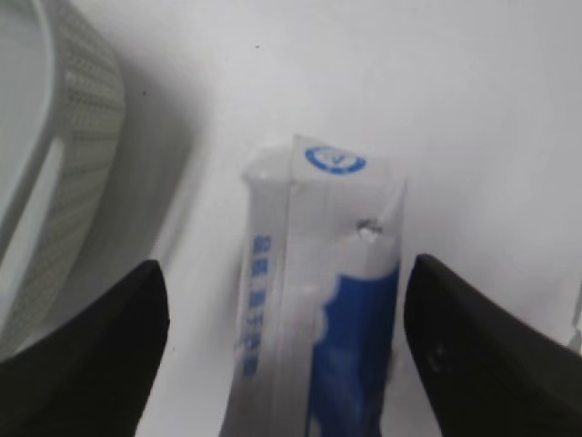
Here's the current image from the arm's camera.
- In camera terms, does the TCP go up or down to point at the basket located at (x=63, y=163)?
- Up.
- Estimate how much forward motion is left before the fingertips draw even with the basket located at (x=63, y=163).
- It's 0.8 inches.
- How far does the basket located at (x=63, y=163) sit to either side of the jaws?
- 2.5 inches left, approximately.
